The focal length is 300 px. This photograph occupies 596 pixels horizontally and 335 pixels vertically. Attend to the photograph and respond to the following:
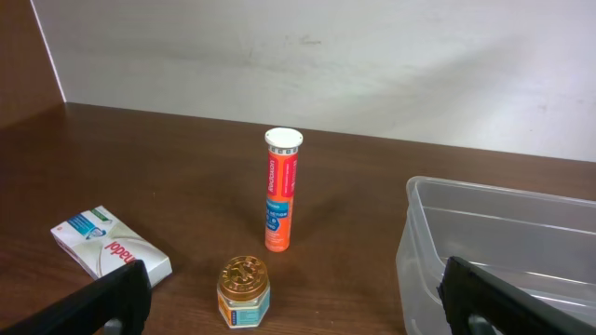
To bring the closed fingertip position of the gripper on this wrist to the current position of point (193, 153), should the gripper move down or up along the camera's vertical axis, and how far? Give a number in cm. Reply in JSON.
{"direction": "up", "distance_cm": 5.9}

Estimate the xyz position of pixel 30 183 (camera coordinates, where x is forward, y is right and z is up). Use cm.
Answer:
(40.4, -36.3, -2.1)

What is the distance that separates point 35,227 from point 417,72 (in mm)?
614

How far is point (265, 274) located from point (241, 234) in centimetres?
11.6

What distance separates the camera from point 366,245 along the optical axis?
1.165ft

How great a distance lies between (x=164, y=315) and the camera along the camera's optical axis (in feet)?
0.850

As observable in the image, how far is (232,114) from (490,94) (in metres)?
0.508

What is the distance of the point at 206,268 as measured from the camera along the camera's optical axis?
1.006 feet

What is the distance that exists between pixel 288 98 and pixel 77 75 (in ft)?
1.474

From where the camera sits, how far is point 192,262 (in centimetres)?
31.1

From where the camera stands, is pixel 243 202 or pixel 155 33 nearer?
pixel 243 202

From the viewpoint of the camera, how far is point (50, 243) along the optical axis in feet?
1.043

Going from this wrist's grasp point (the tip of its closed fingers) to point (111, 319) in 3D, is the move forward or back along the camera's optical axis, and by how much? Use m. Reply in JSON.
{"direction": "back", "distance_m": 0.019}

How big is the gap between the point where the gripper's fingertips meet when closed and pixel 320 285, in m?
0.224

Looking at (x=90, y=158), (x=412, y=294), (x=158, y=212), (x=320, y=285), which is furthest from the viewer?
(x=90, y=158)

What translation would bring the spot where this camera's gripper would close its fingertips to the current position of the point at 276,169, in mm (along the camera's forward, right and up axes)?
(189, -21, 32)

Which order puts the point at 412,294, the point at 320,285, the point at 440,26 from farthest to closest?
the point at 440,26, the point at 320,285, the point at 412,294

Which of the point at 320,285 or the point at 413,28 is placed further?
the point at 413,28

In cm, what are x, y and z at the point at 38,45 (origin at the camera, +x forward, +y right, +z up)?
(59.2, -51.6, 24.4)

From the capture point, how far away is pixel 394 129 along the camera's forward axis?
0.619 m

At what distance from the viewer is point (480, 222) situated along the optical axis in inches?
12.54

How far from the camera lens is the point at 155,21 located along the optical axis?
0.563m

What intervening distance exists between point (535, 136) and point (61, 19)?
959 millimetres

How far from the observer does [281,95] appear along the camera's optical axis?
0.607 meters

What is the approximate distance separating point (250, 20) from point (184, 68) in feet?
0.537

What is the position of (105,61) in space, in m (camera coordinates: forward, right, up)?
(0.610, -0.395, 0.217)

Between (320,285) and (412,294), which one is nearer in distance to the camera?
(412,294)
